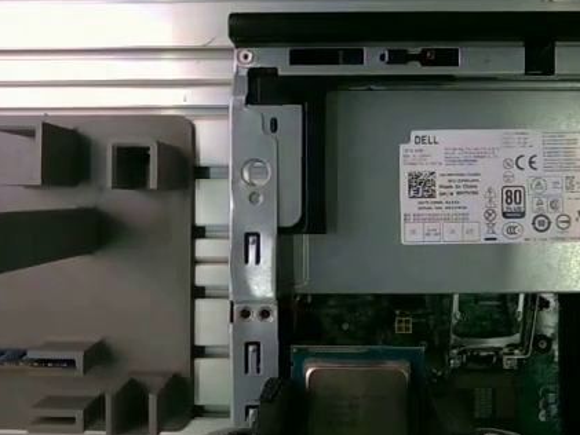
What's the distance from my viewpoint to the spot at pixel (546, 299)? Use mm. 331
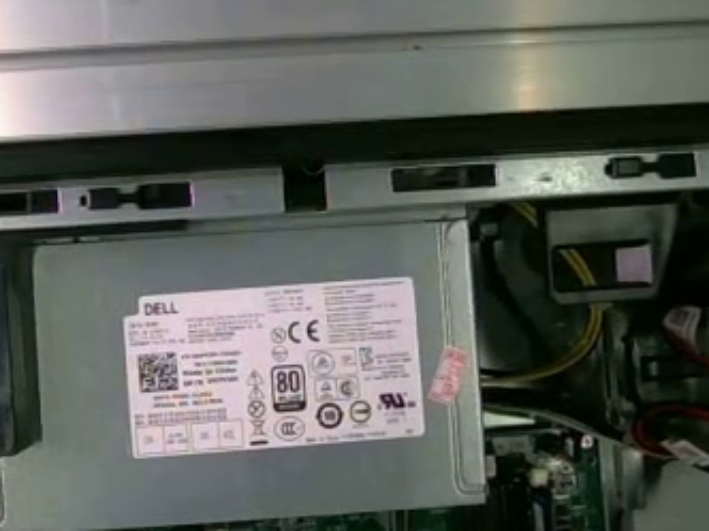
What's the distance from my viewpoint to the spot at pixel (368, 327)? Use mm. 227
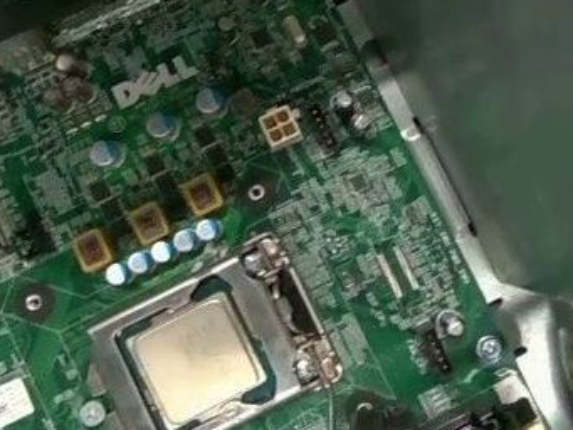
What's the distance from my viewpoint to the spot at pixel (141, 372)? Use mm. 205
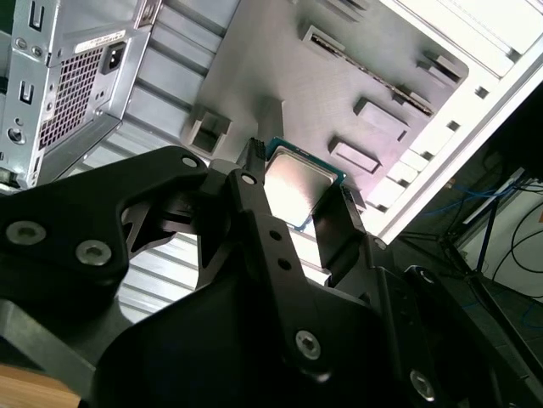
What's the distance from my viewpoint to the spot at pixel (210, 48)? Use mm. 313
